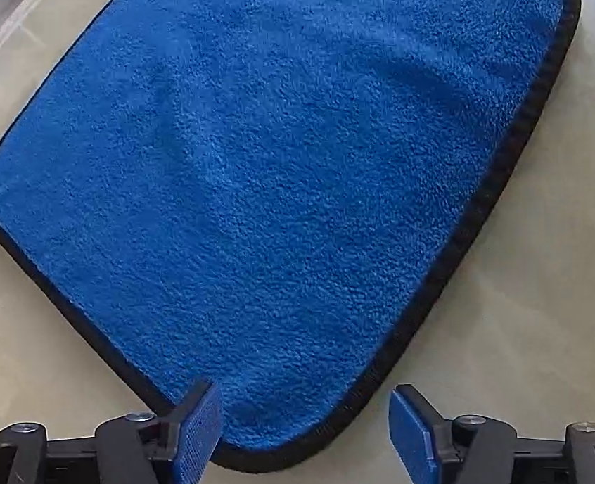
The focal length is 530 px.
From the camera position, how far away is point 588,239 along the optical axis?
6.33 inches

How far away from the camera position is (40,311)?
0.240 metres

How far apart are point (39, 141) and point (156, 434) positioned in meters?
0.288

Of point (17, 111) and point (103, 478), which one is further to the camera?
point (17, 111)

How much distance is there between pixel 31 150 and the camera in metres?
0.320

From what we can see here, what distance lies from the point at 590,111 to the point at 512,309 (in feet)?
0.288

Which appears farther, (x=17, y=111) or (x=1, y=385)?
(x=17, y=111)

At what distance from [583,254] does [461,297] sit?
0.150 feet

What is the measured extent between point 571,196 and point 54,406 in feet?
0.744

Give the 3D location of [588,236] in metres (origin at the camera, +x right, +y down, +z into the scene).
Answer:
(0.100, -0.003, 0.161)

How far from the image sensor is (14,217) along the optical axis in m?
0.293

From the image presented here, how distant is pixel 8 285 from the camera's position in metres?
0.262

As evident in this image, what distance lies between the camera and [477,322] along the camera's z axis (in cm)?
16.6

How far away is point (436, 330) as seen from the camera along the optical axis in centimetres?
17.1

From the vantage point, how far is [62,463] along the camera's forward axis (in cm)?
8.4

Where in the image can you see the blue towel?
(275, 177)

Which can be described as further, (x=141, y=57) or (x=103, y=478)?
(x=141, y=57)

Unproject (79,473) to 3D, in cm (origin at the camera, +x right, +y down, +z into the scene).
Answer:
(-4.1, 4.2, 8.5)
